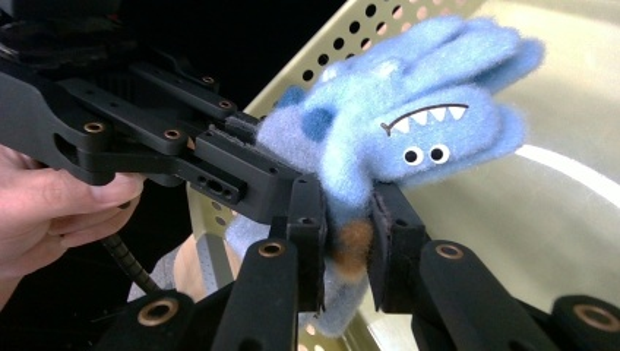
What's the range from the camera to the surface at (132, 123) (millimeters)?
105
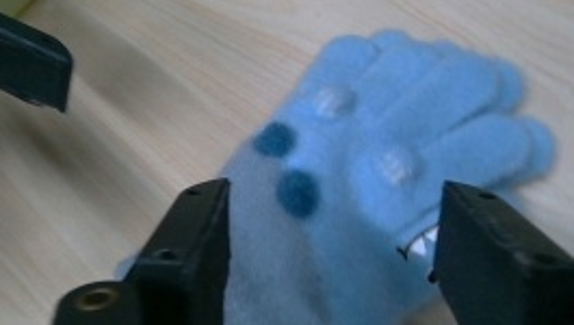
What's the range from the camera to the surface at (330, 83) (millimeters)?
156
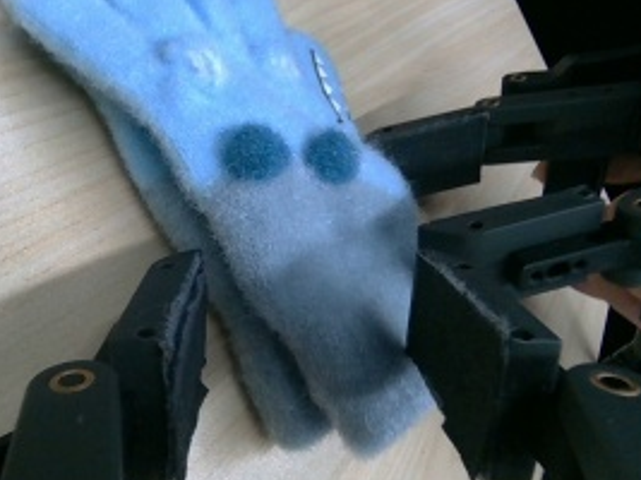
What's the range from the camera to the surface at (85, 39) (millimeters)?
95
